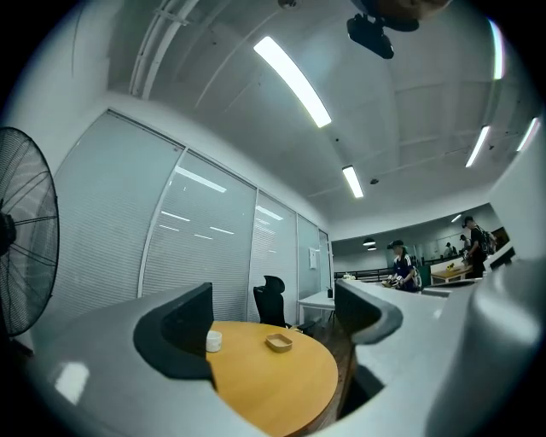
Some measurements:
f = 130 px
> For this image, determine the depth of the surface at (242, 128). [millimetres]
1822
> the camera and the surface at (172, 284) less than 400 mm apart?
No.
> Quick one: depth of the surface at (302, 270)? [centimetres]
221.8
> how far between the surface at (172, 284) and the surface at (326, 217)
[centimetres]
400.8
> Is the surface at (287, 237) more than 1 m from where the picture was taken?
Yes.
